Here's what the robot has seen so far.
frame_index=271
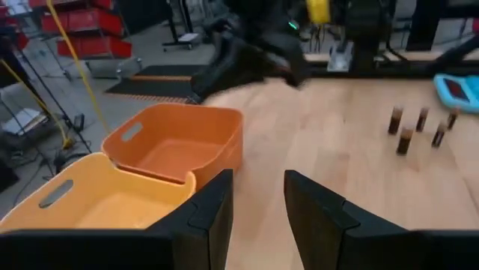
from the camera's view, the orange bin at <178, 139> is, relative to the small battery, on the left.
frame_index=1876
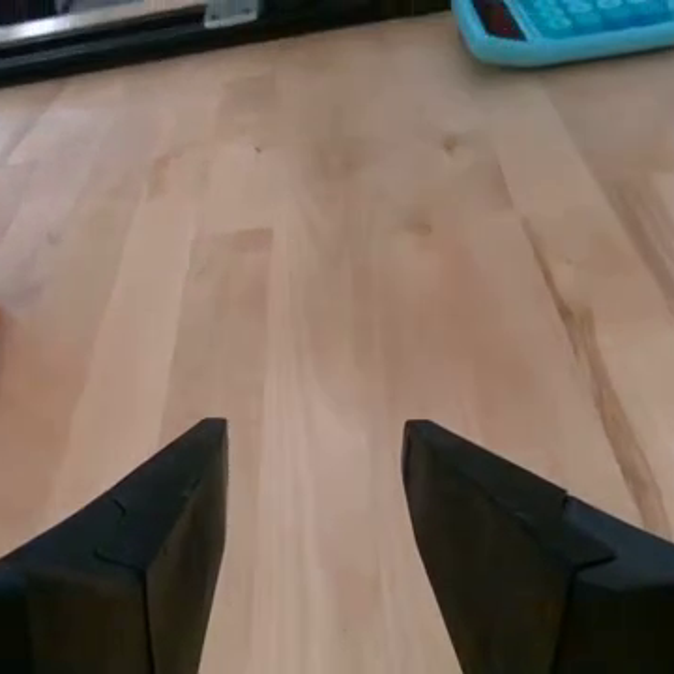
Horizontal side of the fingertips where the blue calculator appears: right
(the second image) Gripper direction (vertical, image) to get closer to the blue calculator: up.
